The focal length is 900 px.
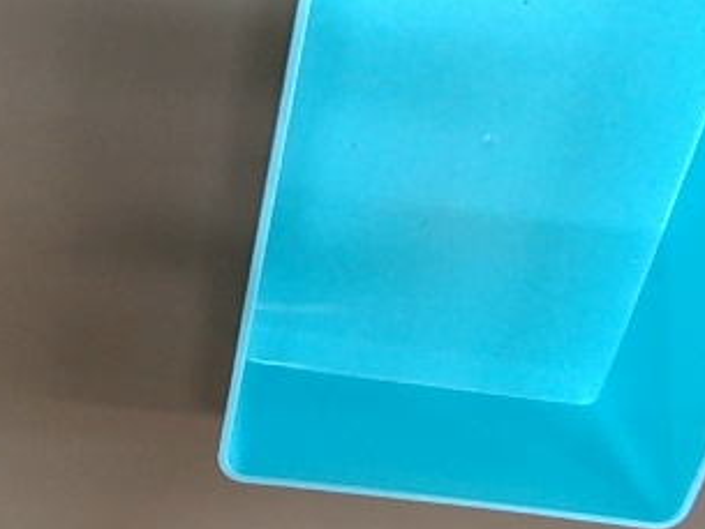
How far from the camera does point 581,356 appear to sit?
1.793ft

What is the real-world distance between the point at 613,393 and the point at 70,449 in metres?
0.33

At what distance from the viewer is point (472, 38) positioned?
45.9cm

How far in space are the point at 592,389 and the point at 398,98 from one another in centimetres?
21.9

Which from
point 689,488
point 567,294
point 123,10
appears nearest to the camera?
point 123,10

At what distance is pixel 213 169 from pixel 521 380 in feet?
0.74

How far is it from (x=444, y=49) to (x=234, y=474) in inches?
9.26

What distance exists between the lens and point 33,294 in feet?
1.57

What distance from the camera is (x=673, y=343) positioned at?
0.50 m

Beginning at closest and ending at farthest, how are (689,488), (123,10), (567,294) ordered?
(123,10) → (689,488) → (567,294)

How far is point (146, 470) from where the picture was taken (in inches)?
21.21

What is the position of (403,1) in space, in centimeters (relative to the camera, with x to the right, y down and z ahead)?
(2.3, -12.8, 44.7)

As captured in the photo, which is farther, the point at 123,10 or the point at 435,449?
the point at 435,449

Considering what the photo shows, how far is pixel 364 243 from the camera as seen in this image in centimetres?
49.9

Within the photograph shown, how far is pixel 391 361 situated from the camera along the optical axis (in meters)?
0.53

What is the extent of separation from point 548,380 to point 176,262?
0.23 m

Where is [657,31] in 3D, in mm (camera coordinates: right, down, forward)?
(150, -116, 471)

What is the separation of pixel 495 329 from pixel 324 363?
10.1 centimetres

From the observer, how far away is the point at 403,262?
50.6 centimetres

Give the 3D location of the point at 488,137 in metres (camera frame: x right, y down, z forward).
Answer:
(0.069, -0.066, 0.482)

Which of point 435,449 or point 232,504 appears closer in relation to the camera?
point 435,449

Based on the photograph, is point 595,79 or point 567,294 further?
point 567,294

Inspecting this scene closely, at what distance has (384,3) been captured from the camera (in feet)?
1.46
